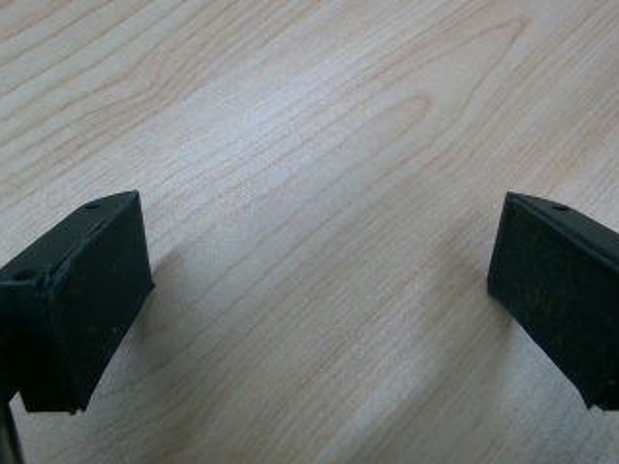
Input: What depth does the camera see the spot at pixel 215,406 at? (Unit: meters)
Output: 0.090 m from the camera.
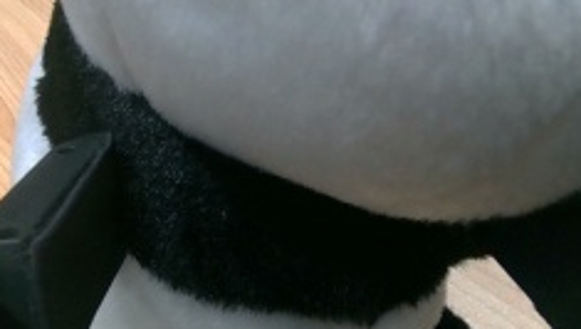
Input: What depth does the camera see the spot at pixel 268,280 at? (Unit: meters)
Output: 0.083 m from the camera.
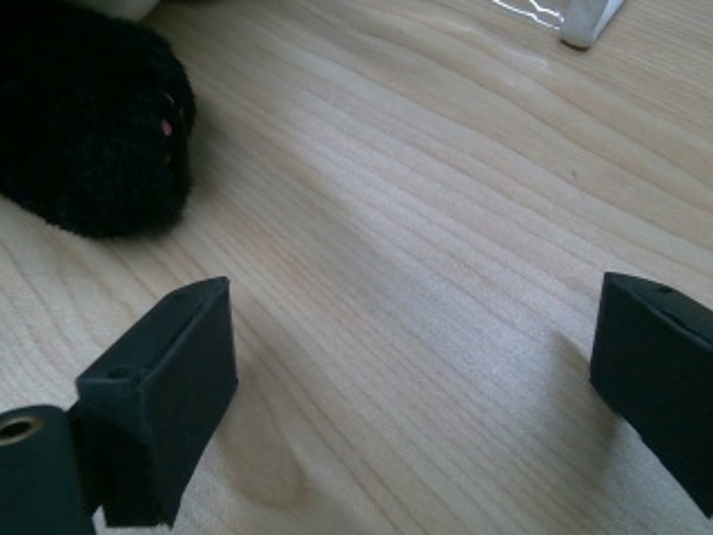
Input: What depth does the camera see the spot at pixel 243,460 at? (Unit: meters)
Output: 0.096 m from the camera.
